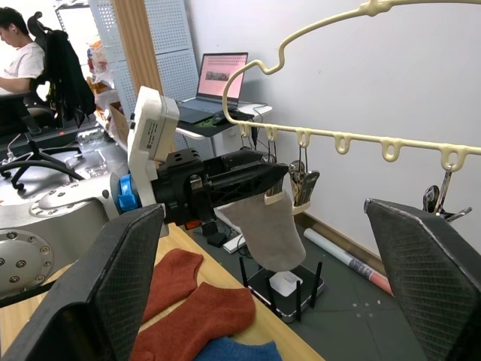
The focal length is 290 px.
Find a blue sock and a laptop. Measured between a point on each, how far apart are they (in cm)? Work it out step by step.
Blue sock: pixel (224, 349), depth ~ 34.9 cm
Laptop: pixel (218, 68), depth ~ 138.8 cm
Difference in the image plane ~ 72.7 cm
Depth difference = 138.8 - 34.9 = 103.9 cm
Total distance = sqrt(difference in the image plane**2 + depth difference**2) = sqrt(72.7**2 + 103.9**2) = 126.8 cm
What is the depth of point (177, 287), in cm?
44.0
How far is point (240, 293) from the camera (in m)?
0.41
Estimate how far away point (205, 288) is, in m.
0.43
